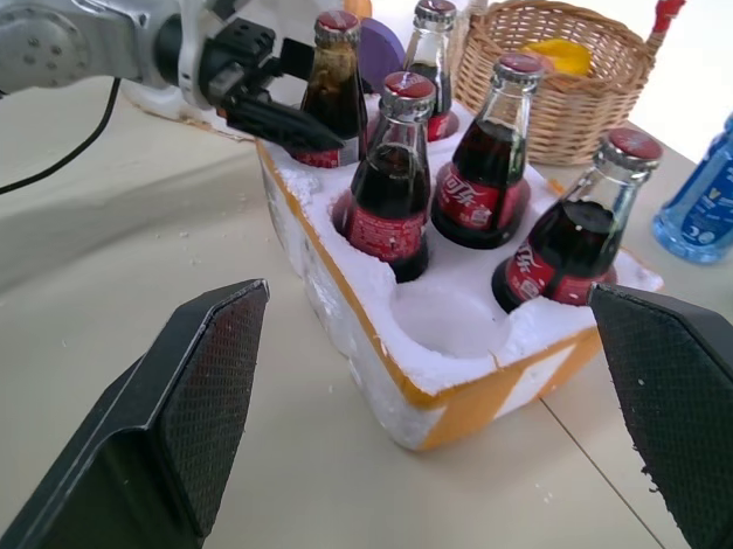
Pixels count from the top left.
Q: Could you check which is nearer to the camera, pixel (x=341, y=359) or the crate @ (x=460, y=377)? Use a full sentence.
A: Of pixel (x=341, y=359) and the crate @ (x=460, y=377), the one in front from the camera's view is the crate @ (x=460, y=377).
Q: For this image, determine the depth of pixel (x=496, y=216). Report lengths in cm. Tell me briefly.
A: The range from the camera to pixel (x=496, y=216) is 29.6cm.
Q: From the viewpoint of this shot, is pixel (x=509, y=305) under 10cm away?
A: no
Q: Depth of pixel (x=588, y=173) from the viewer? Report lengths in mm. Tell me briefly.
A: In this image, the depth of pixel (x=588, y=173) is roughly 224mm.
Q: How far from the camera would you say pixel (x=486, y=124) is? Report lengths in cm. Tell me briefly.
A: The depth of pixel (x=486, y=124) is 26.9cm.
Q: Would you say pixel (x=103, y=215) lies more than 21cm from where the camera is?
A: yes
